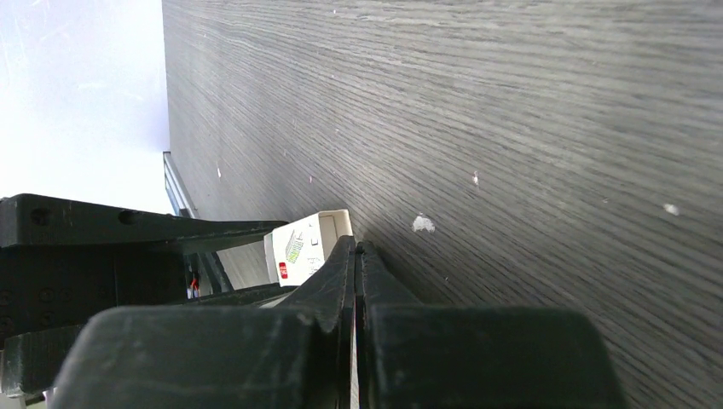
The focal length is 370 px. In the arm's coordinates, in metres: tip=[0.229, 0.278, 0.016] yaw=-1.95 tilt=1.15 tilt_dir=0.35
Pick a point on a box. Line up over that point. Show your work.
Box: pixel (299, 243)
Where the gripper would land: (368, 245)
Gap right in the image ≈ -0.032 m
Gap up in the image ≈ -0.003 m
Image right, in the arm's axes = (cos(yaw), sin(yaw)) = (cos(-1.95), sin(-1.95)) = (-0.370, -0.929)
Image up, in the arm's axes = (-sin(yaw), cos(yaw)) = (0.929, -0.370)
Move = gap right × image right + gap up × image up = -0.032 × (-0.370, -0.929) + (-0.003) × (0.929, -0.370) = (0.009, 0.031) m
Target = tip + move = (0.229, 0.278) + (0.009, 0.031) = (0.238, 0.309) m
Length of the move = √(0.009² + 0.031²) = 0.032 m
Already lined up (within 0.02 m)? 0.032 ≥ 0.02, so no
